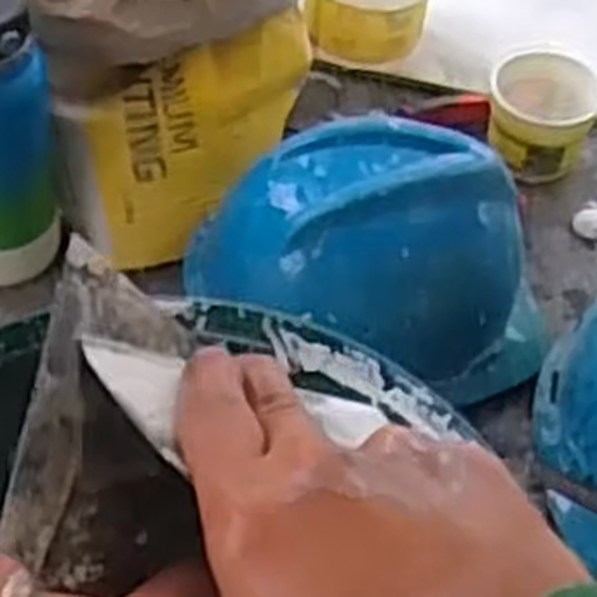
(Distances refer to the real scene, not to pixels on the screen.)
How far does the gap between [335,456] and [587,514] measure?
0.594m

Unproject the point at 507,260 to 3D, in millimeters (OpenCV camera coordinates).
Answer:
(143, -26, 895)

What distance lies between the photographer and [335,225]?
83.6 cm

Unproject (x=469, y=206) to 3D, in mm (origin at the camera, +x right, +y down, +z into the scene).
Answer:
(115, -63, 879)

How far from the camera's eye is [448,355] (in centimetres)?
86.8

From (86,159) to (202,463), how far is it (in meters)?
0.634

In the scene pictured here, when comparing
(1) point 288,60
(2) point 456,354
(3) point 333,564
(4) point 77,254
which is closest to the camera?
(3) point 333,564

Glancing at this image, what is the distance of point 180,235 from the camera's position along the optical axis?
97.1 cm

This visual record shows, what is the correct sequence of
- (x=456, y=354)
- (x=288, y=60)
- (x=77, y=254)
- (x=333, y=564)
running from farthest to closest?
(x=288, y=60) → (x=456, y=354) → (x=77, y=254) → (x=333, y=564)

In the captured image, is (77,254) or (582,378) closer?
(77,254)

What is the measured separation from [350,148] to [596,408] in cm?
24.0

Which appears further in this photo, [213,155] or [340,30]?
[340,30]

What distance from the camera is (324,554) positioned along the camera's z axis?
1.002 ft

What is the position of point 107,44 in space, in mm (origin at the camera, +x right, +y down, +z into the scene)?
(-136, -181, 895)

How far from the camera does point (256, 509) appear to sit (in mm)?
315

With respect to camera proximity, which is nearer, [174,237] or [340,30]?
[174,237]

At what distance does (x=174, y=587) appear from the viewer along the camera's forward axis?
0.348 meters

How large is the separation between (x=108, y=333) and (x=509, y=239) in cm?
56.0

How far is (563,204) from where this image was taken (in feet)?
3.515

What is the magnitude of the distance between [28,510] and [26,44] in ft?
1.854

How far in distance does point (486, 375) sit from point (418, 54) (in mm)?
362

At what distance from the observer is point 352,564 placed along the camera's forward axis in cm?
30.3

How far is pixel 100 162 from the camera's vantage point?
3.083 ft
